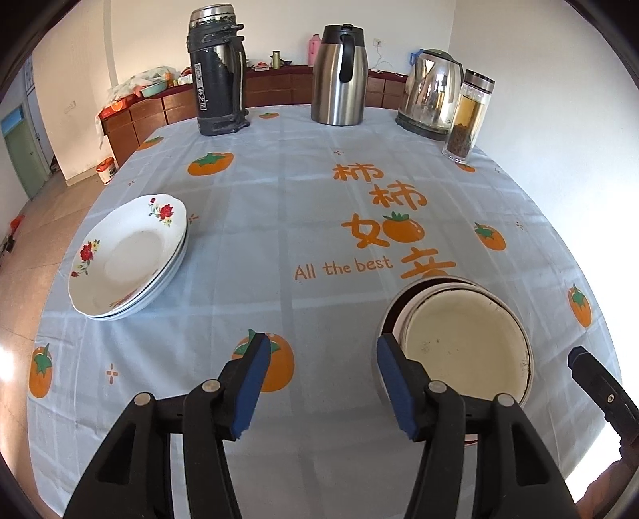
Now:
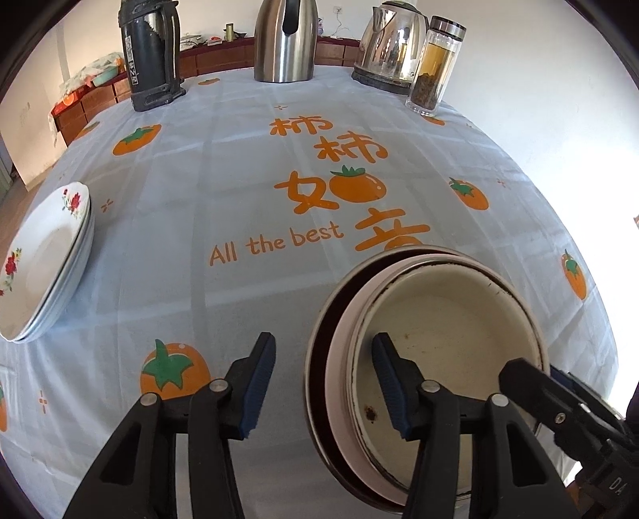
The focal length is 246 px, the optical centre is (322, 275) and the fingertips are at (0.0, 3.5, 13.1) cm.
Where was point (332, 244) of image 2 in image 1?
[384, 272]
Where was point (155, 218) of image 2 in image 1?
[243, 237]
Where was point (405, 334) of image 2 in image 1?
[437, 339]
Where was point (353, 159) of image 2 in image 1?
[400, 205]
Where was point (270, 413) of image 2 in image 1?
[337, 386]
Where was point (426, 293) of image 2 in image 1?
[449, 311]
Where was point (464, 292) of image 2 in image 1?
[475, 312]
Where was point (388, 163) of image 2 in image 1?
[427, 210]
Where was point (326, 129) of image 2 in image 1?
[378, 178]
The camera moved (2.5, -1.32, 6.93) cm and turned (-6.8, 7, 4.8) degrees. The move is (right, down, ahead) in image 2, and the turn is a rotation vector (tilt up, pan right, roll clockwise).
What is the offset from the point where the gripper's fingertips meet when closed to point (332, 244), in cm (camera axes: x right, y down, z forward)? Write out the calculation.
Match in image 1: (384, 272)
Lens distortion: too large to triangulate
Depth by eye: about 18.6 cm
Right of the camera = (x - centre x) * depth / focal length = (332 - 322) * 18.6 / 246 = 0.8 cm
Down from the camera = (y - centre y) * depth / focal length = (244 - 275) * 18.6 / 246 = -2.3 cm
Offset = (right, down, depth) - fingertips = (0.8, -2.3, 18.6) - (0.0, 3.5, 13.1) = (0.8, -5.8, 5.5) cm
Is that point where the fingertips would close? no
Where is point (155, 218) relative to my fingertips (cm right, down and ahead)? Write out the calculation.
Match in image 1: (243, 237)
Lens distortion: too large to triangulate
Depth by eye: about 18.2 cm
Right of the camera: about -15.1 cm
Down from the camera: about -5.1 cm
Offset = (right, down, depth) - fingertips = (-15.1, -5.1, 18.2) - (0.0, 3.5, 13.1) = (-15.1, -8.6, 5.1) cm
Is that point where the fingertips would close? no
